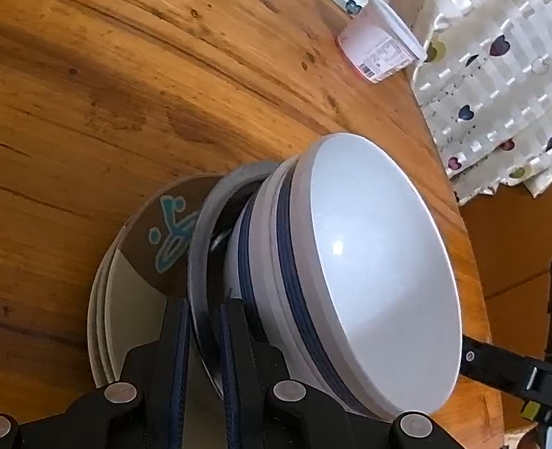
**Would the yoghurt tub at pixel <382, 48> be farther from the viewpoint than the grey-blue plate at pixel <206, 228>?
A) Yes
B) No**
A) Yes

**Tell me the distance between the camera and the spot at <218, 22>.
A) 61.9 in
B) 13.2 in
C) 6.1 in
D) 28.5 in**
B) 13.2 in

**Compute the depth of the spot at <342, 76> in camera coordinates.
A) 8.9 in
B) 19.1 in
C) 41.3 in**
B) 19.1 in

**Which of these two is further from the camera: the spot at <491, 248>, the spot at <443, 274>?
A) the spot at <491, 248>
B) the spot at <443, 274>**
A) the spot at <491, 248>

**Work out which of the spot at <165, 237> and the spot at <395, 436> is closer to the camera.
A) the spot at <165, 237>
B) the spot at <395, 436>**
B) the spot at <395, 436>

